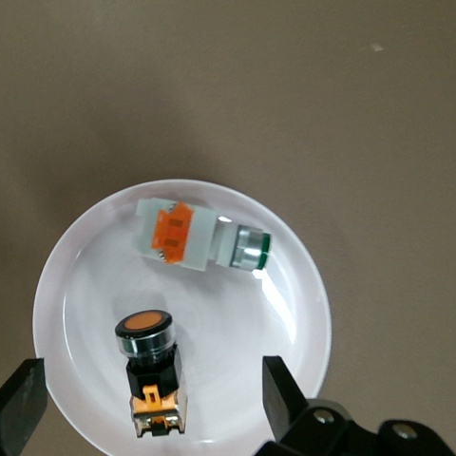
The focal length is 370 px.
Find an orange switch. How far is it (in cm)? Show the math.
Position in the image: (150, 367)
Edges: (141, 312), (165, 435)
Size in pixels = √((165 − 141)² + (435 − 312)²) = 125 px
Real size ≈ 7.2 cm
Distance = focal length × real size / size in pixels = 370 × 7.2 / 125 = 21.3 cm
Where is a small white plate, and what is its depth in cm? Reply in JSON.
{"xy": [76, 284], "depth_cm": 24.6}
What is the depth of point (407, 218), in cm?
22.9
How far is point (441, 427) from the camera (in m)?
0.229
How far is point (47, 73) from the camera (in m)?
0.250
